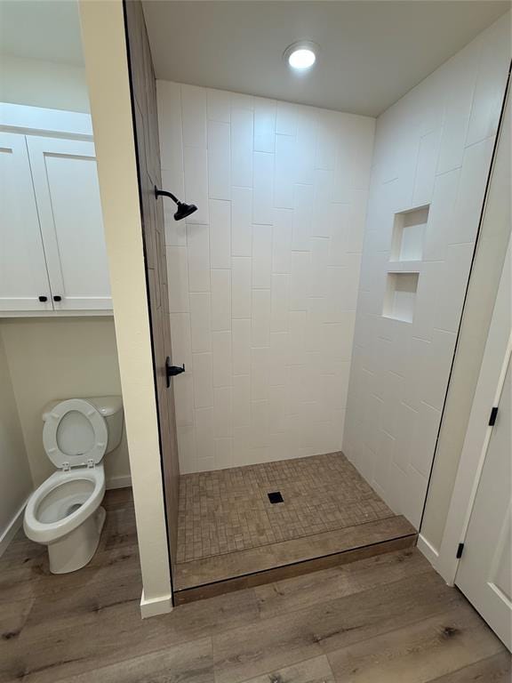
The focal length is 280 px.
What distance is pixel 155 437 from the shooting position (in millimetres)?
1063

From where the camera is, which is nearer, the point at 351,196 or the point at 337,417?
the point at 351,196

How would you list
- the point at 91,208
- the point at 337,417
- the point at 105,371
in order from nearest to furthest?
the point at 91,208 → the point at 105,371 → the point at 337,417

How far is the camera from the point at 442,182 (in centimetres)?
134

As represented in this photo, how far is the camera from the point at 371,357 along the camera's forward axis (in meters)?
1.89

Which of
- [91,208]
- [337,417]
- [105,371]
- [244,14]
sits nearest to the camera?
[244,14]

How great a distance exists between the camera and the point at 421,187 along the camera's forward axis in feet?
4.74

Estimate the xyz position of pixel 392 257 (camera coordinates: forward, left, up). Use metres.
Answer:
(1.68, -0.82, 0.50)

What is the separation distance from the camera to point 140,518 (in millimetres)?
1136

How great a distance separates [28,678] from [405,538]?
1801mm

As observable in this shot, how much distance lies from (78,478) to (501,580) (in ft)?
7.04

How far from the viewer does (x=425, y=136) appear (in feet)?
4.62

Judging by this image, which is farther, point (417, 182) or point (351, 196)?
point (351, 196)

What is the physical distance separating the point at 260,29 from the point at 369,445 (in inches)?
89.5

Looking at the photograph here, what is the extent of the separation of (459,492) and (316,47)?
2.11 m

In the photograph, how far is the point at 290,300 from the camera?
6.22 feet

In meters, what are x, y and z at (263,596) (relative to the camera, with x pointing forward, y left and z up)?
(1.37, -0.04, -1.25)

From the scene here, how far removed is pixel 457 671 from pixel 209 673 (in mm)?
984

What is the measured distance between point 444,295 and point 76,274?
6.03 ft

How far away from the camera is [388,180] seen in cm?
166

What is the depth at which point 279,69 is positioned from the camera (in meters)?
1.33

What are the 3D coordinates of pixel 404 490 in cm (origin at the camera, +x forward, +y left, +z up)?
(167, -88, -89)
